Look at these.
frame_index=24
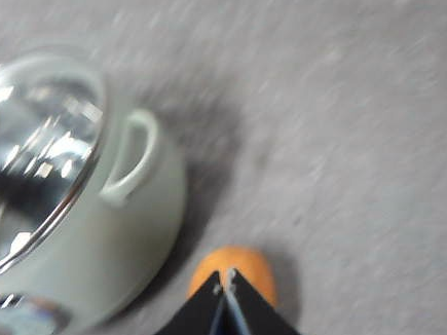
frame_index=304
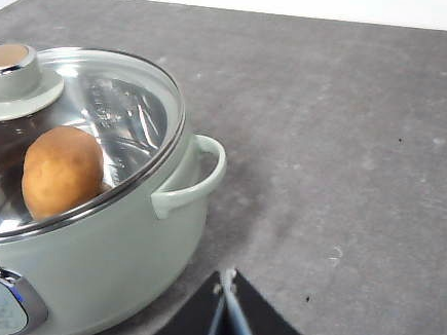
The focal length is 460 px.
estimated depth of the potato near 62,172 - 0.367 m
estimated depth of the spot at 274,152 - 0.523 m
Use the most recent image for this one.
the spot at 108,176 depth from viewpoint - 0.432 m
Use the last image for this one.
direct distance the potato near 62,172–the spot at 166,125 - 0.089 m
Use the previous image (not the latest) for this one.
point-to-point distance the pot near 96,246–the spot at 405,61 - 0.309 m
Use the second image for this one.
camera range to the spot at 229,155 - 0.528 m
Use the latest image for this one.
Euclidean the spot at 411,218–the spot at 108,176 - 0.284 m
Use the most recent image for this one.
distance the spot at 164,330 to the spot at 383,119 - 0.507 m
